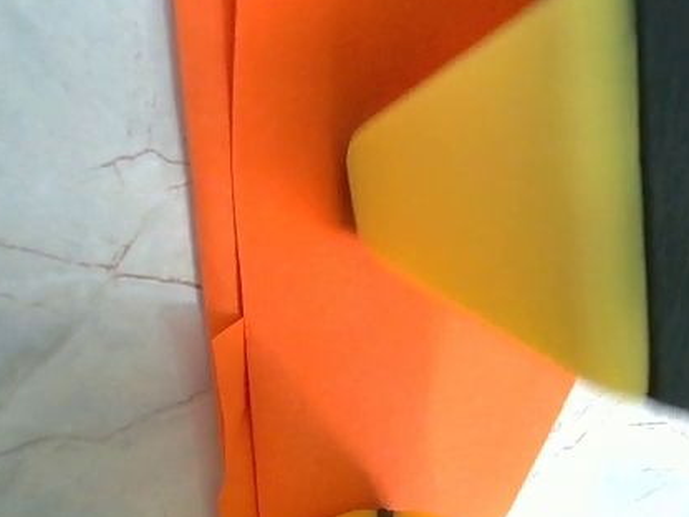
range to the spot at pixel (388, 130): 6.9 cm
the spot at pixel (325, 35) depth from viewpoint: 7.7 cm
the spot at pixel (505, 312) camera depth: 5.9 cm
the spot at pixel (240, 284) vs the spot at pixel (504, 5) closest: The spot at pixel (240, 284)
distance from camera to the spot at pixel (148, 174): 6.8 cm
